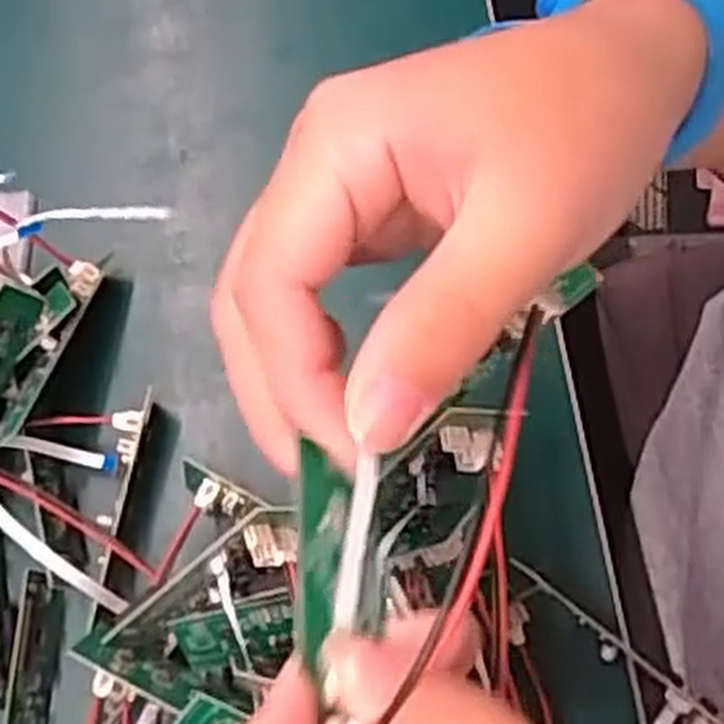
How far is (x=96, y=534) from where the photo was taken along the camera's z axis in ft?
1.078

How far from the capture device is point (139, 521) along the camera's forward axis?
358 millimetres

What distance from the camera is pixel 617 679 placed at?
32.7 centimetres

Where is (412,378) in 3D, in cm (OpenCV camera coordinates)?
(0.9, 0.2, 18.8)

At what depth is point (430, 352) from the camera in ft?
0.609

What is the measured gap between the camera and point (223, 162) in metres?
0.396

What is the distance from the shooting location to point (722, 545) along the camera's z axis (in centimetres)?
34.4

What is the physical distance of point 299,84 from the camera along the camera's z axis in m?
0.409

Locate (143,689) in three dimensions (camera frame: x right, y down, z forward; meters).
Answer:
(-0.063, 0.091, 0.301)

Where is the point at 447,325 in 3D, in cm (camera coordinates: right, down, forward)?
(1.5, -0.7, 18.5)

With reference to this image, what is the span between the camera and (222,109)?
0.403 meters

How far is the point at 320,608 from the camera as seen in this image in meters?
0.194
